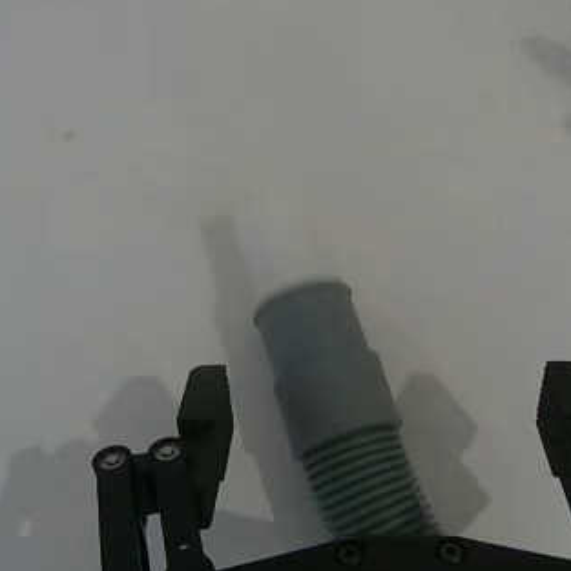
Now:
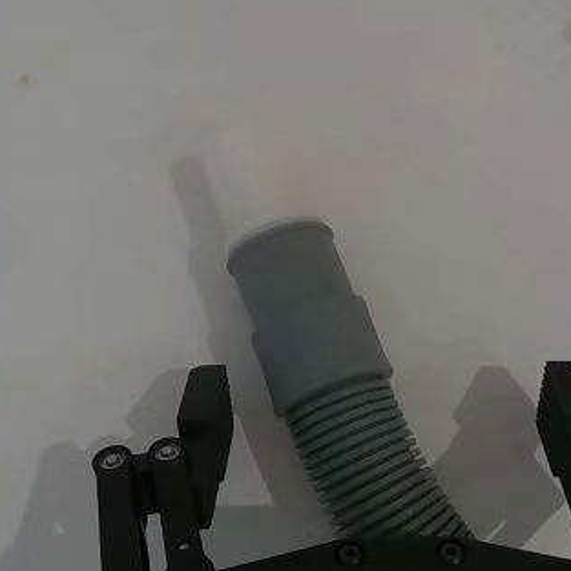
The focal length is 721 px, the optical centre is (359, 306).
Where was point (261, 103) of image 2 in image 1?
[288, 170]
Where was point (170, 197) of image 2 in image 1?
[201, 252]
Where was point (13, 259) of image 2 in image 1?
[53, 301]
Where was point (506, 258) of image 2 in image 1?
[505, 324]
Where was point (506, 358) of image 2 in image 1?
[502, 417]
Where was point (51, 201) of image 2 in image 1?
[92, 249]
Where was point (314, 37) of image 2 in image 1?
[338, 114]
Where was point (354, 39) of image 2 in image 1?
[374, 118]
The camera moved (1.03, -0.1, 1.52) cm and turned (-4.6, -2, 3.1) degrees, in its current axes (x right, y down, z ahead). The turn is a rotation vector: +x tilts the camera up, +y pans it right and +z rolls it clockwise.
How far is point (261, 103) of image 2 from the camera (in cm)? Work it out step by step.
In image 1: (288, 170)
Lens distortion: small
Corrected for the turn = (288, 170) rotated by (4.6, 2, -3.1) degrees = (303, 113)
Parallax in x = 303 - 261 = 42 px
Pixels from centre = 303 - 359 = -56 px
Depth = (focal length · move right - pixels from centre · move ahead) / parallax = (721 · 1.03 - (-56) · 1.52) / 42 = (742.63 - (-85.12)) / 42 = 827.75 / 42 = 19.7 cm
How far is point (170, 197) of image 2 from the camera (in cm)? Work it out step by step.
In image 1: (201, 252)
Lens distortion: small
Corrected for the turn = (201, 252) rotated by (4.6, 2, -3.1) degrees = (222, 202)
Parallax in x = 222 - 170 = 52 px
Pixels from centre = 222 - 359 = -137 px
Depth = (focal length · move right - pixels from centre · move ahead) / parallax = (721 · 1.03 - (-137) · 1.52) / 52 = (742.63 - (-208.24)) / 52 = 950.87 / 52 = 18.3 cm
